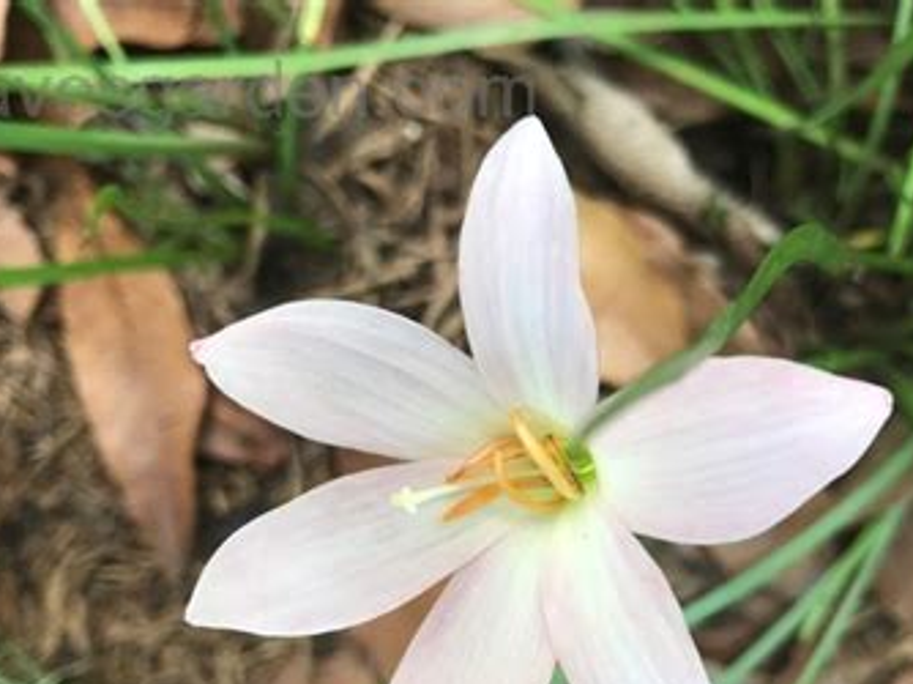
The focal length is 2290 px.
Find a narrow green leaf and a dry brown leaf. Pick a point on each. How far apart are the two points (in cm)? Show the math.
Narrow green leaf: at (435, 45), depth ≈ 27.1 cm
Dry brown leaf: at (132, 373), depth ≈ 31.1 cm
Gap in the image plane ≈ 5.7 cm
Depth gap = 31.1 − 27.1 = 4.0 cm
Total distance = √(gap in the image plane² + depth gap²) = √(5.7² + 4.0²) = 7.0 cm
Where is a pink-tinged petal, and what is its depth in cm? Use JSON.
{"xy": [337, 556], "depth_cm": 24.3}
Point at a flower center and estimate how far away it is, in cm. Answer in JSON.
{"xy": [512, 474], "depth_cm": 24.5}
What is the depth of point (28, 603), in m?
0.327
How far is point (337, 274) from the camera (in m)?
0.312
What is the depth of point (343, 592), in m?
0.243
